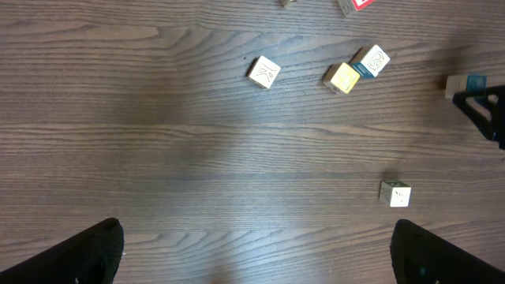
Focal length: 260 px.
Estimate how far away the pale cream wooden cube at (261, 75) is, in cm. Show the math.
True size ≈ 3.2 cm
Edges: (257, 84), (270, 60)
Apparent size = √((270 − 257)² + (84 − 60)²) = 27 px
Depth = focal length × true size / apparent size = 260 × 3.2 / 27 = 30.8 cm
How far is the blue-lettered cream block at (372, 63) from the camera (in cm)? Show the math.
True size ≈ 3.6 cm
Edges: (360, 51), (380, 71)
Apparent size = √((380 − 360)² + (71 − 51)²) = 28 px
Depth = focal length × true size / apparent size = 260 × 3.6 / 28 = 33.4 cm
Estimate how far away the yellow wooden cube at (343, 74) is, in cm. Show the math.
True size ≈ 3.5 cm
Edges: (333, 89), (349, 66)
Apparent size = √((349 − 333)² + (89 − 66)²) = 28 px
Depth = focal length × true size / apparent size = 260 × 3.5 / 28 = 32.5 cm
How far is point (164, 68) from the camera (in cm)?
32.7
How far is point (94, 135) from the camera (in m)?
0.333
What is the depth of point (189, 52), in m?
0.327
